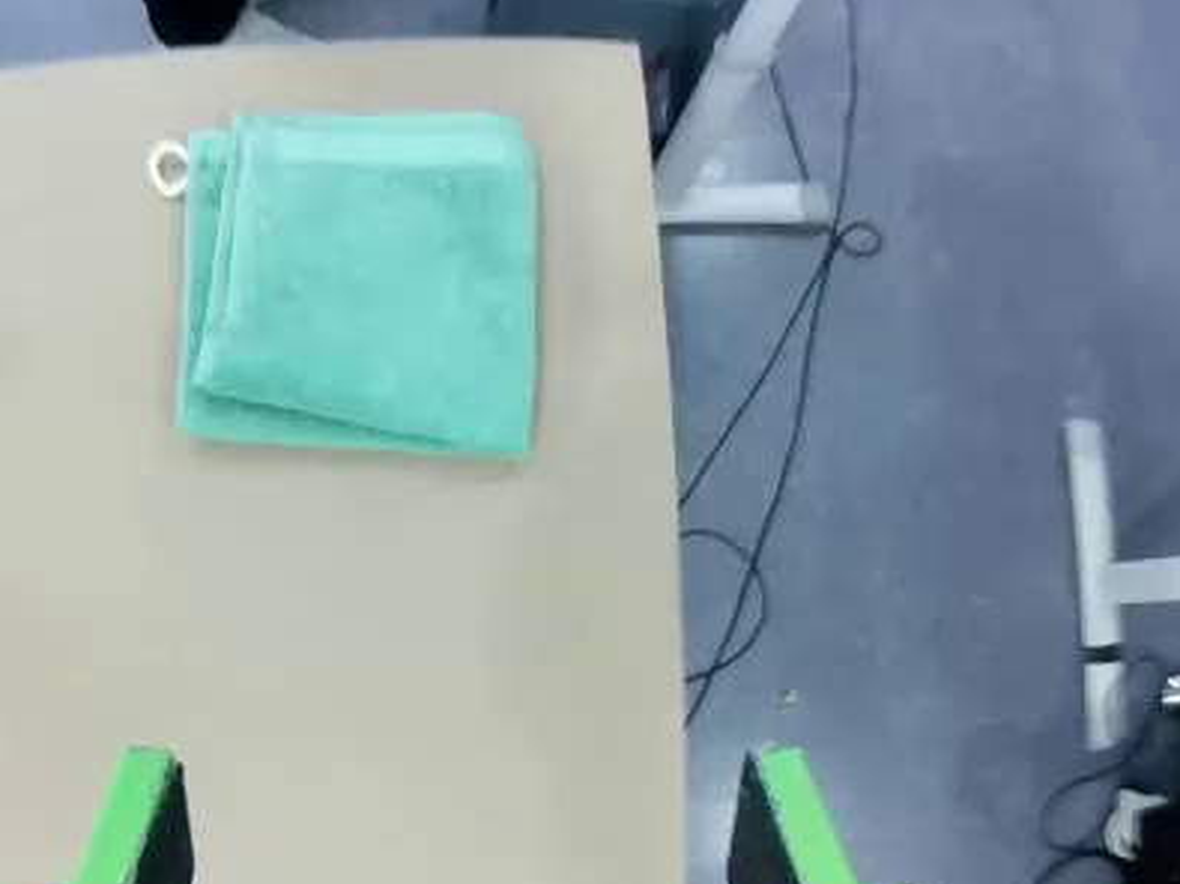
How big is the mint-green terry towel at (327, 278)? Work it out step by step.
True size ≈ 18.3 cm
Opposite edges: (186, 274), (536, 286)
Size in pixels = √((536 − 186)² + (286 − 274)²) = 350 px
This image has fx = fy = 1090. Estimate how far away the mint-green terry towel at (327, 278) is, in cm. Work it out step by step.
Depth = focal length × true size ÷ size in pixels = 1090 × 18.3 ÷ 350 = 57.0 cm
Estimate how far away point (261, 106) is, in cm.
57.4
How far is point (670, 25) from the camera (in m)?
1.136
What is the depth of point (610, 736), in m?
0.538
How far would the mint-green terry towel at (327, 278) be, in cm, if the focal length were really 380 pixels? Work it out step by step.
Depth = focal length × true size ÷ size in pixels = 380 × 18.3 ÷ 350 = 19.9 cm
